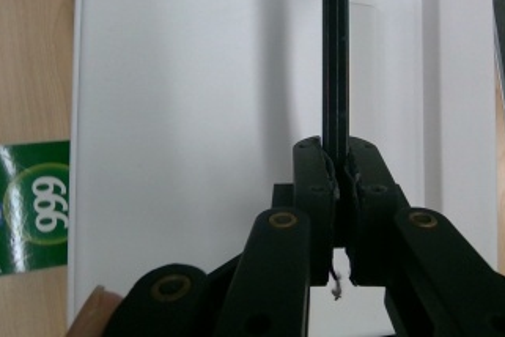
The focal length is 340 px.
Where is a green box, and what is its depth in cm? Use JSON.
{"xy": [24, 167], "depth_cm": 22.4}
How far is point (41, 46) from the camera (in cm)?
29.5
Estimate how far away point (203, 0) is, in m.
0.148
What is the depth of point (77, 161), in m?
0.130
